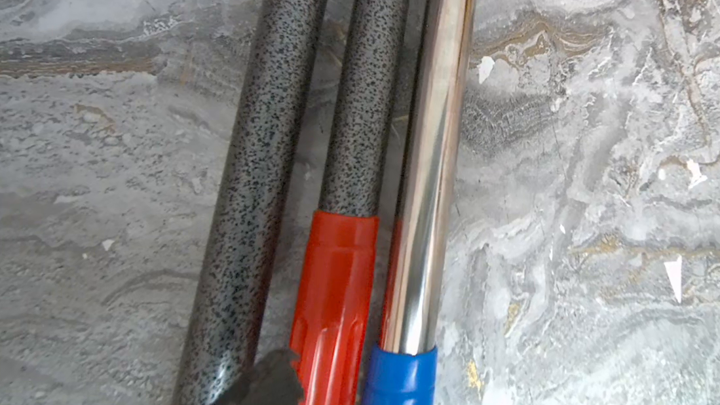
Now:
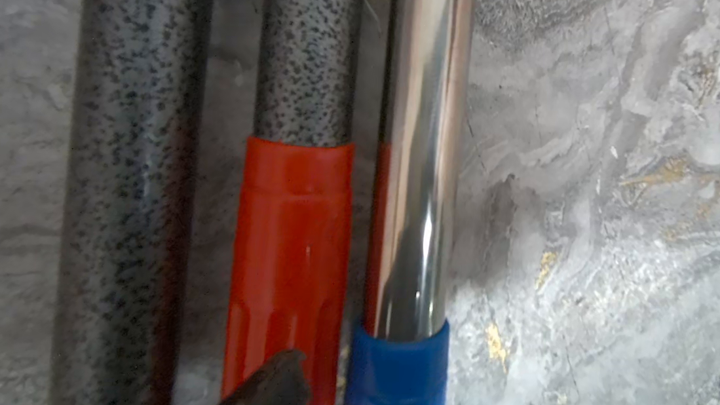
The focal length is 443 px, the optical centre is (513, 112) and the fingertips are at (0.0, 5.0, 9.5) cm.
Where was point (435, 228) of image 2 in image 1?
[430, 273]
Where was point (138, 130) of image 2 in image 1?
[256, 204]
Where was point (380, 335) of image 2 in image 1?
[391, 349]
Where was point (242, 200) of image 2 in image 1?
[307, 250]
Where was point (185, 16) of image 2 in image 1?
[288, 137]
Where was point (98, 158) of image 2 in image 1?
[233, 220]
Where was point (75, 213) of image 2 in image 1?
[214, 254]
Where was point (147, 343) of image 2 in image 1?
[242, 342]
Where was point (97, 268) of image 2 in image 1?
[223, 288]
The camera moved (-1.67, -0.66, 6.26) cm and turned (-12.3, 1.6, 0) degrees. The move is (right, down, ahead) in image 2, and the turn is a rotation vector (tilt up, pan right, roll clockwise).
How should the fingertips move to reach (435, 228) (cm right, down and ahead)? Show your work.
In image 1: (430, 273)
Lens distortion: small, but non-square pixels can throw off triangulation
Depth ≈ 10.8 cm
Right of the camera ≈ -1.9 cm
Down from the camera ≈ 2.6 cm
From the fingertips = (right, down, depth) − fingertips = (-1.9, 2.6, 10.8) − (0.0, 5.0, 9.5) = (-1.9, -2.4, 1.3) cm
Is that point where the fingertips would close? no
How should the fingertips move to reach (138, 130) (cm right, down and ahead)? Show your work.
In image 1: (256, 204)
Lens distortion: small
With the camera's turn undone = (256, 204) rotated by (12.3, -1.6, 0) degrees = (245, 108)
Shift in x = 245 − 138 = 107 px
Pixels from centre = 245 − 513 = -268 px
Depth = (focal length × move right − pixels from centre × move ahead) ÷ shift = (443 × (-1.67) − (-268) × 6.26) ÷ 107 = (-739.81 − (-1677.68)) ÷ 107 = 937.87 ÷ 107 = 8.8 cm
Right of the camera = (x − centre x) × depth ÷ focal length = (138 − 513) × 8.8 ÷ 443 = -7.4 cm
Down from the camera = (y − centre y) × depth ÷ focal length = (130 − 112) × 8.8 ÷ 443 = 0.4 cm
From the fingertips = (right, down, depth) − fingertips = (-7.4, 0.4, 8.8) − (0.0, 5.0, 9.5) = (-7.4, -4.6, -0.7) cm
Is that point where the fingertips would close? no
